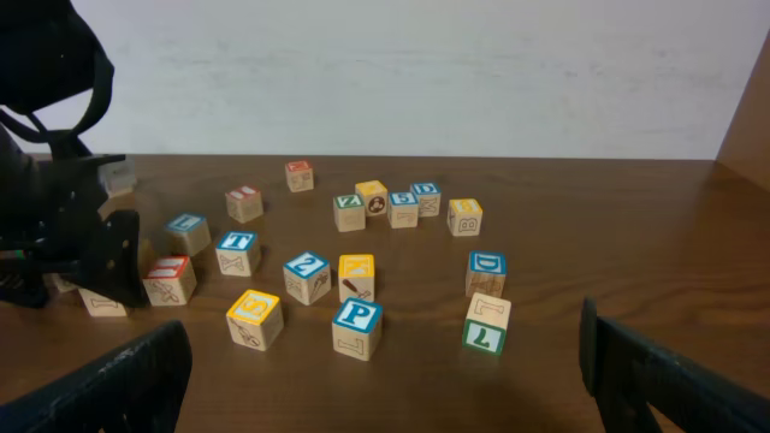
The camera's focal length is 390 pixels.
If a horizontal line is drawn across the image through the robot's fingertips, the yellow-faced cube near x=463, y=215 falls above it.
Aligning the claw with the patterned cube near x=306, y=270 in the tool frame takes 65 mm left and 111 mm down.
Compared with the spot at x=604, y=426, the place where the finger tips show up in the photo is higher.
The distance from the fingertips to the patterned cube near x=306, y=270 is 248 mm.
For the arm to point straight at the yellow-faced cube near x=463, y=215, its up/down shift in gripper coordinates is 107 mm down.
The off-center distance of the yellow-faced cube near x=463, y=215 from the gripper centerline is 88 mm right.
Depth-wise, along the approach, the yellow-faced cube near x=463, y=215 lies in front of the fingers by 316 mm.
